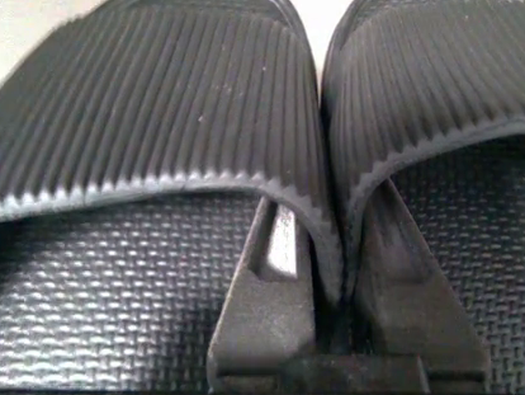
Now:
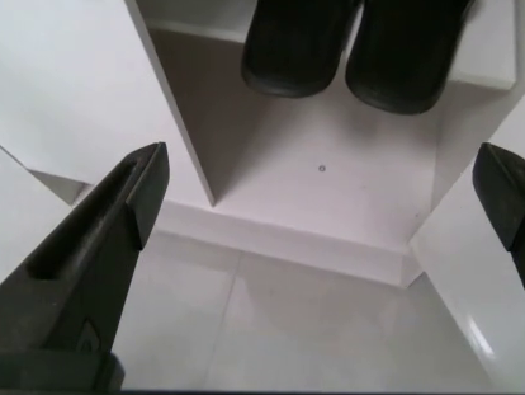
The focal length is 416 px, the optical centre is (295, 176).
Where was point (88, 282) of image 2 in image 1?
on the gripper
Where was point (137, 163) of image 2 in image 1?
on the gripper
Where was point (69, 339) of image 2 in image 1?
on the gripper
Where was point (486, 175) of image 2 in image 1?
on the gripper
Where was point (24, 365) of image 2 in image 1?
on the gripper
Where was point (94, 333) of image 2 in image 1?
on the gripper
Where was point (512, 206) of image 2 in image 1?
on the gripper
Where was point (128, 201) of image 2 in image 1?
on the gripper
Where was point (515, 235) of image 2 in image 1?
on the gripper
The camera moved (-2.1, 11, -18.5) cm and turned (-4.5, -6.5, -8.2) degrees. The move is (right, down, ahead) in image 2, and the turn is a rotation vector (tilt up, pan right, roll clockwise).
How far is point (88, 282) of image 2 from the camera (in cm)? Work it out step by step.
Same point in image 1: it moves with the camera, so can't triangulate
Depth ~ 7.9 cm
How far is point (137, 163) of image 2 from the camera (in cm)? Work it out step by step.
Same point in image 1: it moves with the camera, so can't triangulate
Depth ~ 11.2 cm
